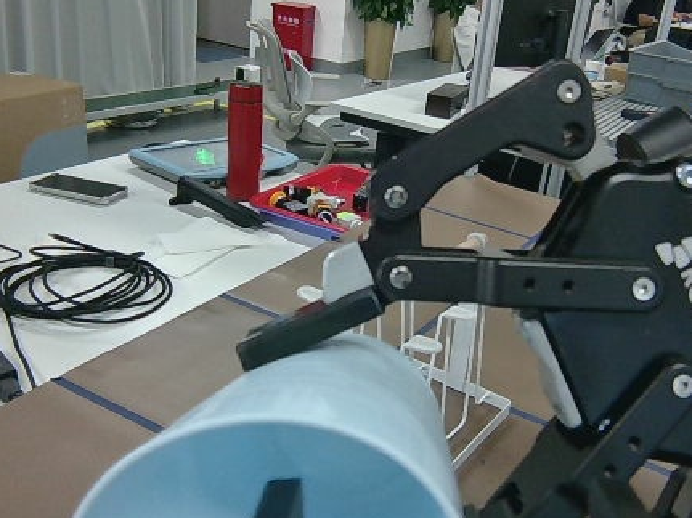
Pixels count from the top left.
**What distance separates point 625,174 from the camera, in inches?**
7 in

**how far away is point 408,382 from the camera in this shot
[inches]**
7 in

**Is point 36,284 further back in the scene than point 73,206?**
no

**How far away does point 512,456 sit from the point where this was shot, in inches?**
27 in

